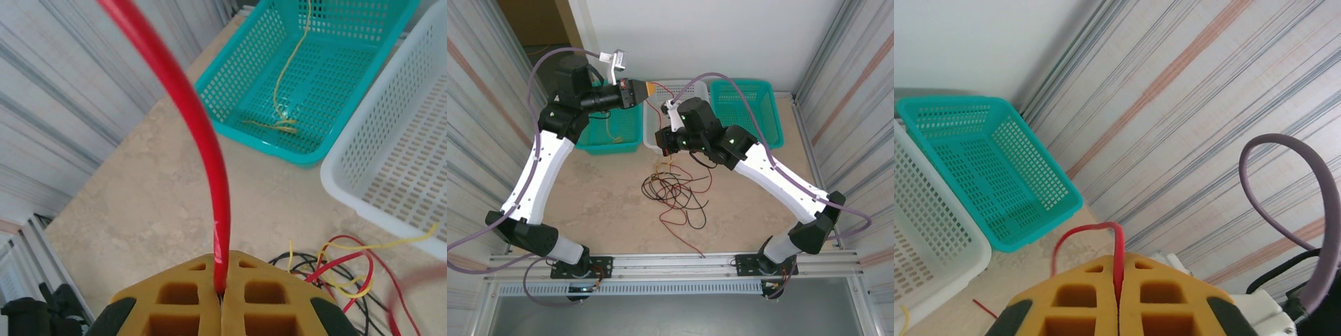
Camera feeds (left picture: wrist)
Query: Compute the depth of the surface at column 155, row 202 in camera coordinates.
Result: I'd estimate 53.2 cm.
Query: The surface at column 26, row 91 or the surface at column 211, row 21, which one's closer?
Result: The surface at column 26, row 91 sits closer.
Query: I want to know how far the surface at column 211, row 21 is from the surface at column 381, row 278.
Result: They're about 71.4 cm apart.
